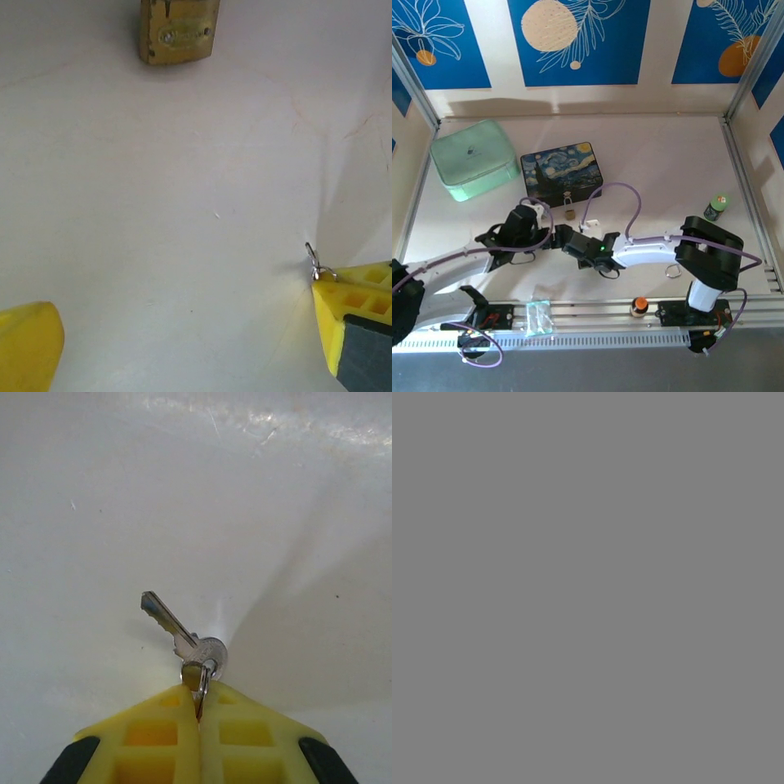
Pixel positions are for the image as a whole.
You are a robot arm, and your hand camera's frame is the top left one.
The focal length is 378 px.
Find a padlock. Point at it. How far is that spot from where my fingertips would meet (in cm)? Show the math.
Where the fingertips would meet: pixel (249, 317), depth ≈ 9.3 cm
Padlock: pixel (178, 24), depth ≈ 13.5 cm
Ahead = object depth - fingertip depth = 13.5 - 9.3 = 4.2 cm
Right of the fingertips ≈ -2.5 cm
Down from the fingertips ≈ -9.0 cm
Total distance = sqrt(ahead^2 + right^2 + down^2) = sqrt(4.2^2 + (-2.5)^2 + (-9.0)^2) = 10.2 cm
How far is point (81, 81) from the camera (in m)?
0.132
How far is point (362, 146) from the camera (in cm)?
22.8
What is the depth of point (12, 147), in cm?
11.8
